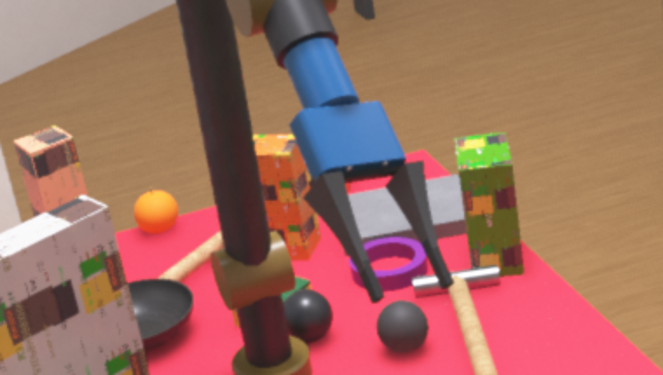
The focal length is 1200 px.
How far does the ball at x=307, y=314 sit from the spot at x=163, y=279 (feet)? about 0.8 ft
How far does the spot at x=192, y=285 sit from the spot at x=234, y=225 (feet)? about 1.3 ft
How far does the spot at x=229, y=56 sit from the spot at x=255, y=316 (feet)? about 1.1 ft
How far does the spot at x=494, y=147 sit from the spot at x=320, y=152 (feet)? about 2.3 ft
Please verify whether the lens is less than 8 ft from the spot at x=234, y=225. yep
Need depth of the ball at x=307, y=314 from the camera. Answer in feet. about 4.9 ft
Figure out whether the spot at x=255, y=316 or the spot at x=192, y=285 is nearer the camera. the spot at x=255, y=316
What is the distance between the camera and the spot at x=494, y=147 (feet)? about 5.2 ft
